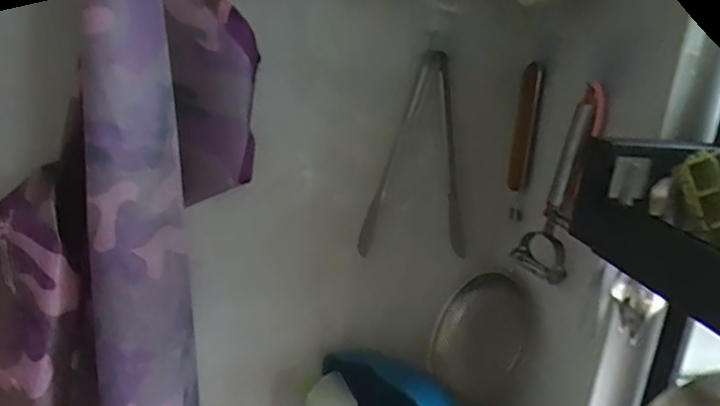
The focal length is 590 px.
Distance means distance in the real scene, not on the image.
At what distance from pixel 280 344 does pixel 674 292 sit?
456 millimetres

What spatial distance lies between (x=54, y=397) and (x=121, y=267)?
0.164 meters

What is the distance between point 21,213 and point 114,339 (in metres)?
0.143

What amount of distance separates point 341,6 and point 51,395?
0.562 meters

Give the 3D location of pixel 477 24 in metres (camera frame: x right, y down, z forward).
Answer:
(0.123, -0.188, 0.619)

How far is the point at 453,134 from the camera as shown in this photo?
0.656 meters

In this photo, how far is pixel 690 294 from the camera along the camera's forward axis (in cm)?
50.8

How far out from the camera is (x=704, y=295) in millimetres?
505

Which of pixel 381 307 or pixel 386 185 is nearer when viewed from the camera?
pixel 386 185

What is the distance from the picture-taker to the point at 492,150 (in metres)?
0.676

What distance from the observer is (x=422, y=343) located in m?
0.747

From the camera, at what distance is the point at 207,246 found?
60.6 centimetres

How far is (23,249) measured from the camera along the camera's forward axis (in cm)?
52.9

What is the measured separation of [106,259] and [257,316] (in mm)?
224

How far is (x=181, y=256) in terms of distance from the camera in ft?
1.935

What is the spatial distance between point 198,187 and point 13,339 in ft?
0.753

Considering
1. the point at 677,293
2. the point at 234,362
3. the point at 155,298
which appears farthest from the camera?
the point at 234,362

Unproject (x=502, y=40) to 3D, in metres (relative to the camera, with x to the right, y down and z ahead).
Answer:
(0.153, -0.174, 0.629)

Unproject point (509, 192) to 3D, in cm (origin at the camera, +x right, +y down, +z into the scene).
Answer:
(17.3, -1.2, 67.9)

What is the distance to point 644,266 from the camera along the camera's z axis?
496mm

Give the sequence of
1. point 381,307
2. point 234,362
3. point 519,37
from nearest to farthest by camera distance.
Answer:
point 519,37 < point 234,362 < point 381,307

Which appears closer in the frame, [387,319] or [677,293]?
[677,293]
